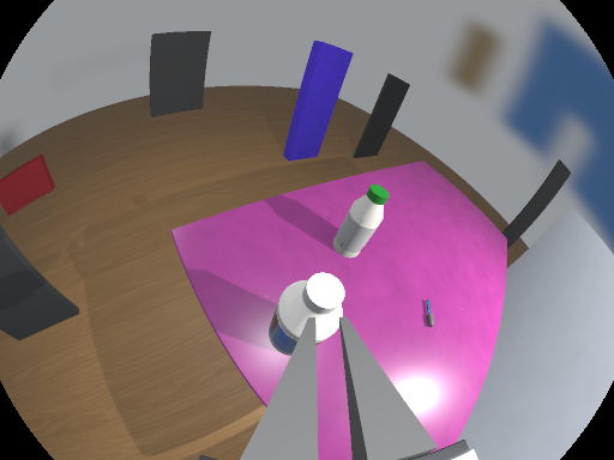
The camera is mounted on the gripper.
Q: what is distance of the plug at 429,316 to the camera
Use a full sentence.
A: Seen from the camera, the plug at 429,316 lies at a depth of 29.4 centimeters.
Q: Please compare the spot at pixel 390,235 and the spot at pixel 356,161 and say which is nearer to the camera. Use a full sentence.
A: For the spot at pixel 390,235 versus the spot at pixel 356,161, closer to the camera is the spot at pixel 390,235.
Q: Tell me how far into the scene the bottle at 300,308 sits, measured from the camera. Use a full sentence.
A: The bottle at 300,308 has a depth from the camera of 15.8 centimeters.
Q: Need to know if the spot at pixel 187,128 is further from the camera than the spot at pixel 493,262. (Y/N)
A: Y
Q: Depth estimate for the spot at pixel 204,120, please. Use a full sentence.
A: The camera is separated from the spot at pixel 204,120 by 212.0 centimeters.
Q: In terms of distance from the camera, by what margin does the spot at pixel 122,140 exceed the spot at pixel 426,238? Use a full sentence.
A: Subtracting the depth of the spot at pixel 426,238 from that of the spot at pixel 122,140 gives 106.2 centimeters.
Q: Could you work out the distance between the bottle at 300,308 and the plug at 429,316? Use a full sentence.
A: The bottle at 300,308 and the plug at 429,316 sit about 26.4 centimeters from each other.
